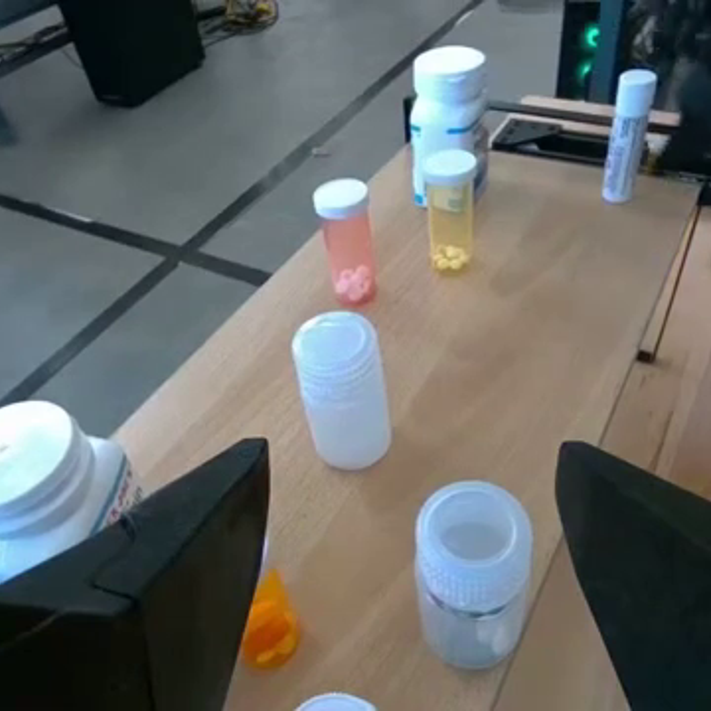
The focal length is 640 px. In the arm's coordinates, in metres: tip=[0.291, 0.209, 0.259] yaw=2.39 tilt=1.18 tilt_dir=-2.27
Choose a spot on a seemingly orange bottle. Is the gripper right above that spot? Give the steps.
Seemingly orange bottle: pixel (273, 632)
Where the gripper would land: below the picture
Error right in the picture ≈ -0.056 m
Error up in the picture ≈ 0.027 m
Picture right, in the arm's axes = (cos(yaw), sin(yaw)) = (cos(2.39), sin(2.39)) = (-0.731, 0.683)
Picture up, in the arm's axes = (-sin(yaw), cos(yaw)) = (-0.683, -0.731)
Move = error right · picture right + error up · picture up = -0.056 · (-0.731, 0.683) + 0.027 · (-0.683, -0.731) = (0.022, -0.058) m
Target = tip + move = (0.291, 0.209) + (0.022, -0.058) = (0.313, 0.151) m
Distance to move = √(0.022² + (-0.058)²) = 0.062 m
Lined up (within 0.02 m)? 0.062 ≥ 0.02, so no
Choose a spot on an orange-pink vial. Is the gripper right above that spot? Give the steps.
Orange-pink vial: pixel (338, 198)
Where the gripper would land: below the picture
Error right in the picture ≈ -0.032 m
Error up in the picture ≈ 0.210 m
Picture right, in the arm's axes = (cos(yaw), sin(yaw)) = (cos(2.39), sin(2.39)) = (-0.731, 0.683)
Picture up, in the arm's axes = (-sin(yaw), cos(yaw)) = (-0.683, -0.731)
Move = error right · picture right + error up · picture up = -0.032 · (-0.731, 0.683) + 0.210 · (-0.683, -0.731) = (-0.120, -0.175) m
Target = tip + move = (0.291, 0.209) + (-0.120, -0.175) = (0.171, 0.034) m
Distance to move = √((-0.120)² + (-0.175)²) = 0.212 m
Lined up (within 0.02 m)? 0.212 ≥ 0.02, so no
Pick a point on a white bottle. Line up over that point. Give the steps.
White bottle: pixel (36, 482)
Where the gripper would land: below the picture
Error right in the picture ≈ -0.108 m
Error up in the picture ≈ 0.038 m
Picture right, in the arm's axes = (cos(yaw), sin(yaw)) = (cos(2.39), sin(2.39)) = (-0.731, 0.683)
Picture up, in the arm's axes = (-sin(yaw), cos(yaw)) = (-0.683, -0.731)
Move = error right · picture right + error up · picture up = -0.108 · (-0.731, 0.683) + 0.038 · (-0.683, -0.731) = (0.053, -0.102) m
Target = tip + move = (0.291, 0.209) + (0.053, -0.102) = (0.344, 0.107) m
Distance to move = √(0.053² + (-0.102)²) = 0.115 m
Lined up already (within 0.02 m)? 0.115 ≥ 0.02, so no
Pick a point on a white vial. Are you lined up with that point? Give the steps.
White vial: pixel (334, 338)
Where the gripper would land: below the picture
Error right in the picture ≈ -0.030 m
Error up in the picture ≈ 0.110 m
Picture right, in the arm's axes = (cos(yaw), sin(yaw)) = (cos(2.39), sin(2.39)) = (-0.731, 0.683)
Picture up, in the arm's axes = (-sin(yaw), cos(yaw)) = (-0.683, -0.731)
Move = error right · picture right + error up · picture up = -0.030 · (-0.731, 0.683) + 0.110 · (-0.683, -0.731) = (-0.053, -0.101) m
Target = tip + move = (0.291, 0.209) + (-0.053, -0.101) = (0.238, 0.108) m
Distance to move = √((-0.053)² + (-0.101)²) = 0.114 m
Lined up (within 0.02 m)? 0.114 ≥ 0.02, so no
